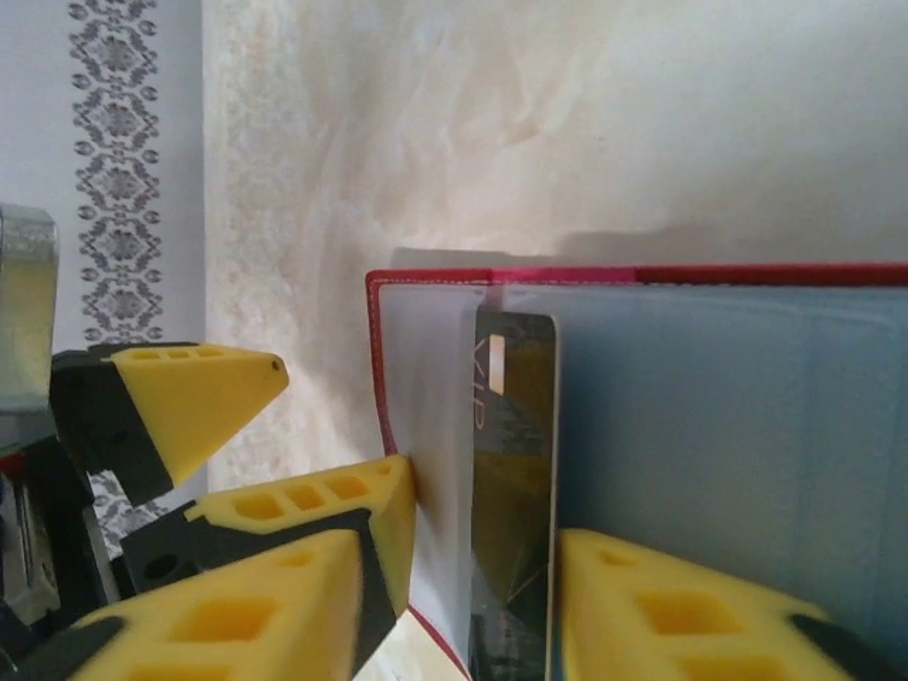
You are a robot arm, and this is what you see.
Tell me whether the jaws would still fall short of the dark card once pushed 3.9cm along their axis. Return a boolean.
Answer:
false
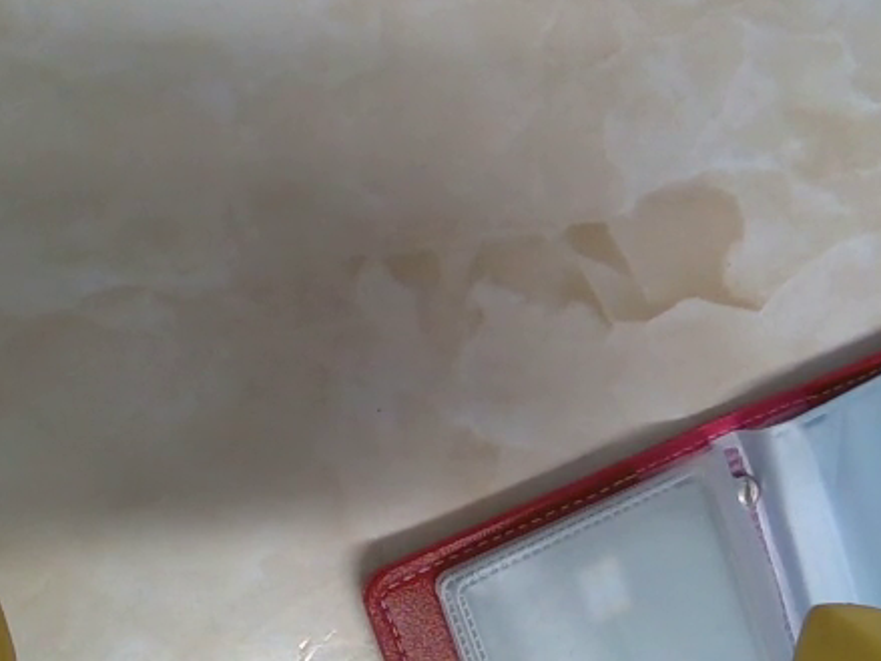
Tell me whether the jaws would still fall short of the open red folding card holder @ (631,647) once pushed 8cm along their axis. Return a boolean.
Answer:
false
